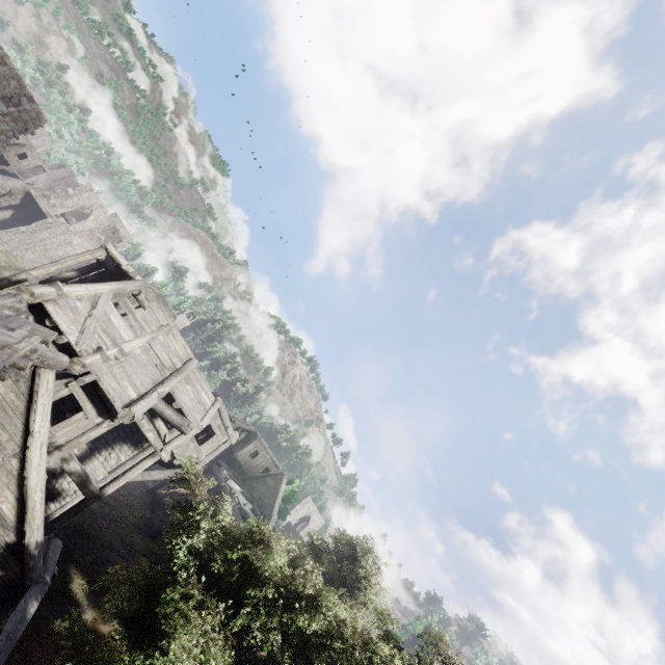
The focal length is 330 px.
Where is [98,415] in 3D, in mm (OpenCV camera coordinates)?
(-8032, 2832, 11398)

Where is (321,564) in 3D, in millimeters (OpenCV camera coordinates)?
(-522, 11120, 15922)

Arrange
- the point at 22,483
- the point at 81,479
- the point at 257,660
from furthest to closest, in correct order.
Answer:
the point at 81,479
the point at 22,483
the point at 257,660

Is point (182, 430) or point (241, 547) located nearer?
point (241, 547)

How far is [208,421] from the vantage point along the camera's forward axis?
15.8 m

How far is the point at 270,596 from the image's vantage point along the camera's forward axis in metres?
7.09

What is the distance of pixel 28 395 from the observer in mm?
7914

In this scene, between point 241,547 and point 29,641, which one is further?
point 29,641

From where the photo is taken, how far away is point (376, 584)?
45.4ft

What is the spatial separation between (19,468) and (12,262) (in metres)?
40.5

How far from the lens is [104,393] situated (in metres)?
11.4

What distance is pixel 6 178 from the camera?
56125mm

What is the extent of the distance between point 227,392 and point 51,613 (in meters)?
68.8

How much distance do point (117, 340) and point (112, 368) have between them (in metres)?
1.45

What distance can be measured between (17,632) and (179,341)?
11732mm

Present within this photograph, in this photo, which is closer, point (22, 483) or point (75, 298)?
point (22, 483)

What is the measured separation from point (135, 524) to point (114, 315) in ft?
49.9

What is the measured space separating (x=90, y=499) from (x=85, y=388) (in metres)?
5.11

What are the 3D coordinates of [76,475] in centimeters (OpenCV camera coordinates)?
(-994, 555, 1291)

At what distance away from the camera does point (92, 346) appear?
1133 cm

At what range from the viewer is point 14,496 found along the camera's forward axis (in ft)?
25.0

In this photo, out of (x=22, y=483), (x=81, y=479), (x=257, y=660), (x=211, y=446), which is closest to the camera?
(x=257, y=660)

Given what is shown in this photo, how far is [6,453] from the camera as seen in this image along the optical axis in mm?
7641
